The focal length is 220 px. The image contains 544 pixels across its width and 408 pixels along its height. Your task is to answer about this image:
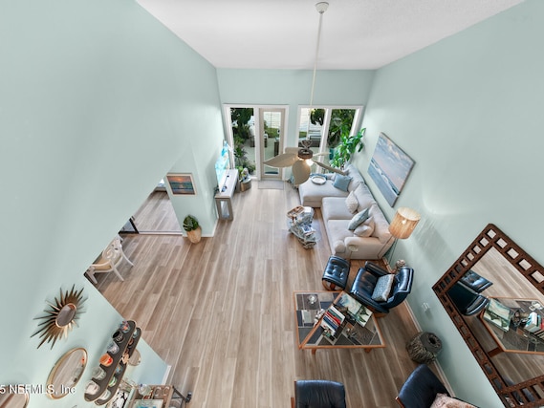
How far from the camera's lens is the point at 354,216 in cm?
472

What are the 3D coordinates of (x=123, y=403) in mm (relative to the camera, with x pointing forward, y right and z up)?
(2033, -1371, -1850)

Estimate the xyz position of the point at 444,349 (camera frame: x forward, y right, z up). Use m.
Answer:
(2.78, 2.24, -1.89)

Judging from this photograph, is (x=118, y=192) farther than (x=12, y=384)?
Yes

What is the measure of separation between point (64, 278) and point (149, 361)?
1.64 meters

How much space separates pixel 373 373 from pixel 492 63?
12.7 ft

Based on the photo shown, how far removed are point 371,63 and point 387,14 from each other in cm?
278

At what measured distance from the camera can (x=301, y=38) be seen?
261 cm

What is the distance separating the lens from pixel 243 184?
6.20 metres

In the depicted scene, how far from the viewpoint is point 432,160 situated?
10.1 feet

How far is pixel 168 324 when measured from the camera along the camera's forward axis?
3.34 m

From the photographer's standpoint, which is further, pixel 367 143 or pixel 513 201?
pixel 367 143

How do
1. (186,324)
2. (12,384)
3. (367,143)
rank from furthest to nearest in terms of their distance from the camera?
(367,143)
(186,324)
(12,384)

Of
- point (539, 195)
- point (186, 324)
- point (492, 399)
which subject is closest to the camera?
point (539, 195)

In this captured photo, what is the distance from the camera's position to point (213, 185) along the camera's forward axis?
494cm

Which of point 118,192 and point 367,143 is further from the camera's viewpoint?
point 367,143

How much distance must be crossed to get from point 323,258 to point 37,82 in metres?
4.32

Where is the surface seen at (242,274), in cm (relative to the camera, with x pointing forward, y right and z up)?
(409, -55, -133)

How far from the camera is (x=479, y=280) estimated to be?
2298 mm

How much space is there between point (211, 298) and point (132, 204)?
2252 mm

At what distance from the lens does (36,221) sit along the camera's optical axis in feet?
4.13

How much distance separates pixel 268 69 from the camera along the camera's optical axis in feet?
16.3

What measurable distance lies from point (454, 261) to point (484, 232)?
604 mm
